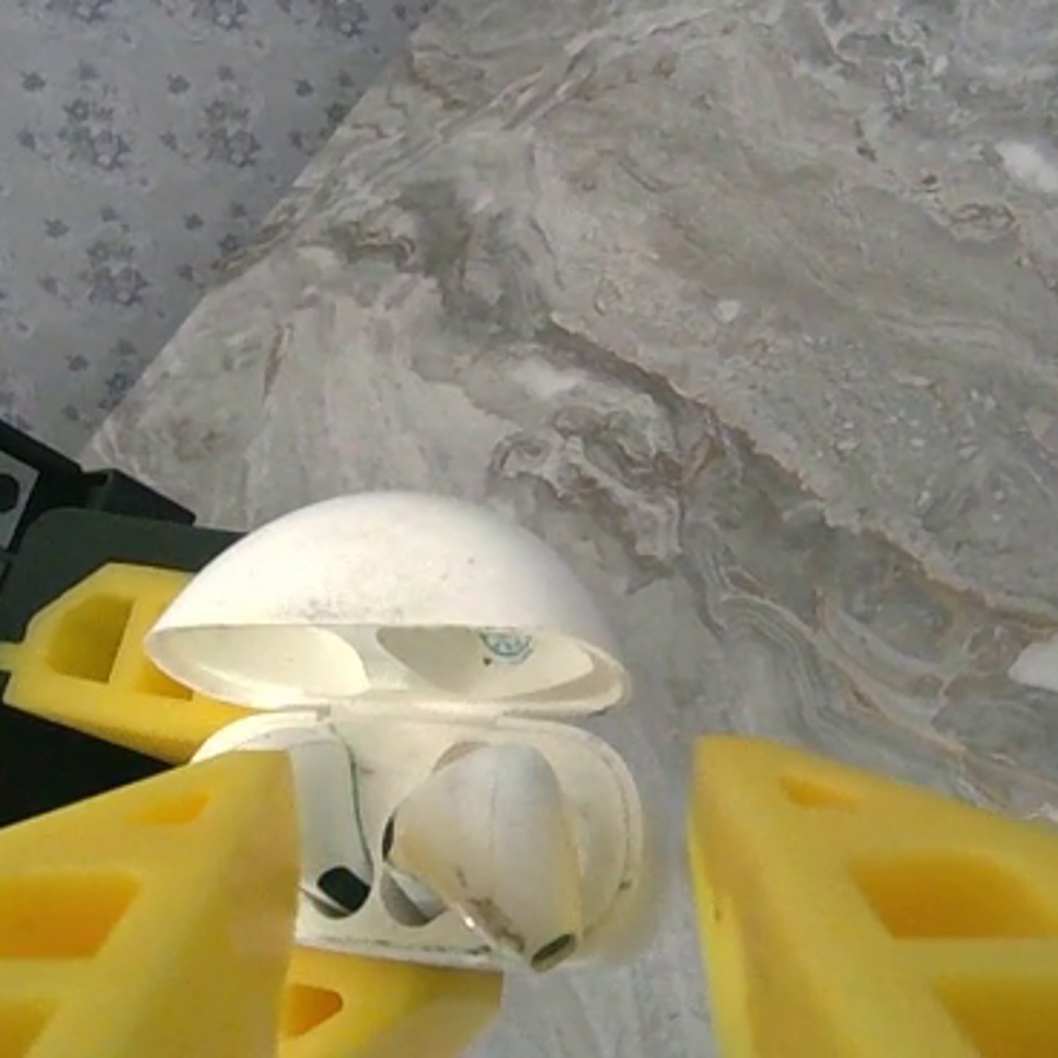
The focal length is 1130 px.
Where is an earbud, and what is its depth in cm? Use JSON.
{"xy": [481, 838], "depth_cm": 9.5}
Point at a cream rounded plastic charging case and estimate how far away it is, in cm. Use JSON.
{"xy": [392, 622], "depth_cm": 9.7}
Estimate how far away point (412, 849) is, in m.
0.095
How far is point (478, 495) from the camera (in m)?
0.448
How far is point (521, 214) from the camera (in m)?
0.540
